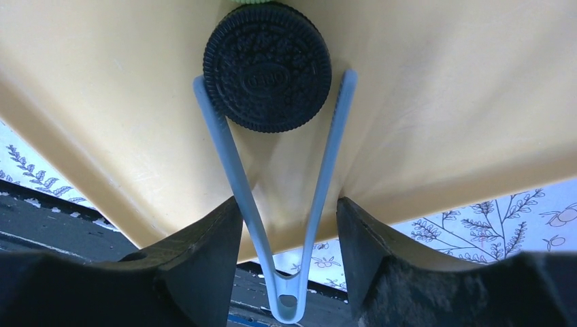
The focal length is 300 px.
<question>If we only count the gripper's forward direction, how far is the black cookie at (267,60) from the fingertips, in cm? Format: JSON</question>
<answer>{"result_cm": 0.7}</answer>
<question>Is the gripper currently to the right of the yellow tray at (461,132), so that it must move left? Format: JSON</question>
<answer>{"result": false}</answer>
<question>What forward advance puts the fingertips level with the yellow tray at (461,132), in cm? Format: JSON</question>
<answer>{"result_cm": 1.0}</answer>
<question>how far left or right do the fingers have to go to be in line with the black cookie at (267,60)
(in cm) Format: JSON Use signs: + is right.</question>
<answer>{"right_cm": -0.7}</answer>
